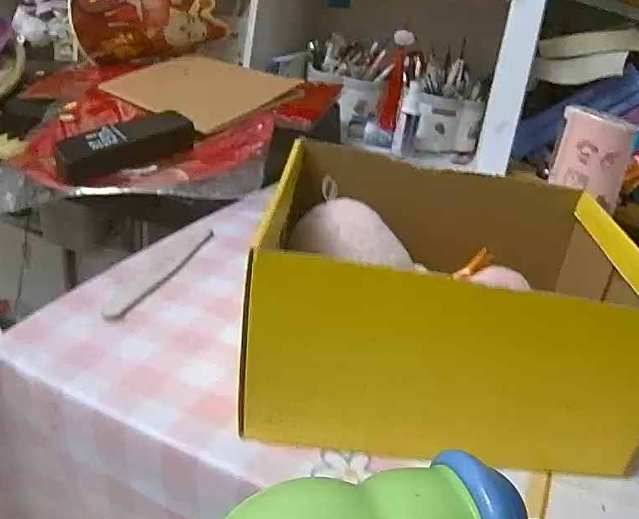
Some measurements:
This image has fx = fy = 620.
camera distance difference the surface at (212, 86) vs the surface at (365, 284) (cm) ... 57
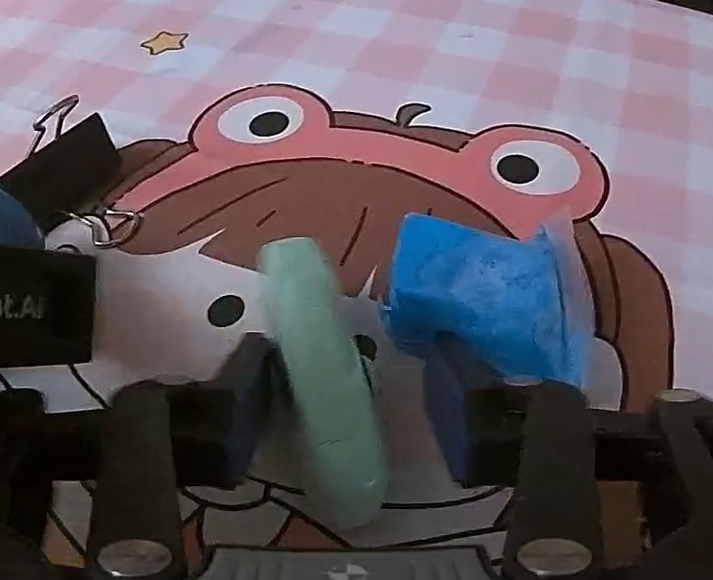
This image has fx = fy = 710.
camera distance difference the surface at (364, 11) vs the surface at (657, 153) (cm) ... 7
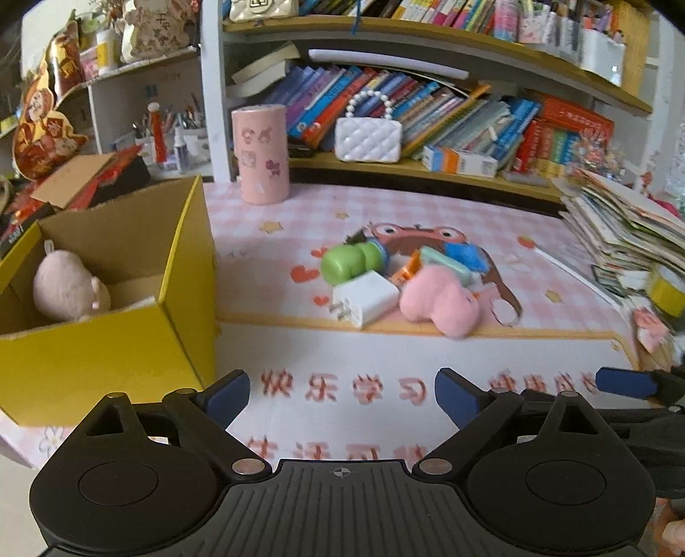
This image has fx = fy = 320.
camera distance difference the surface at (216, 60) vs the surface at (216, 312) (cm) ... 12
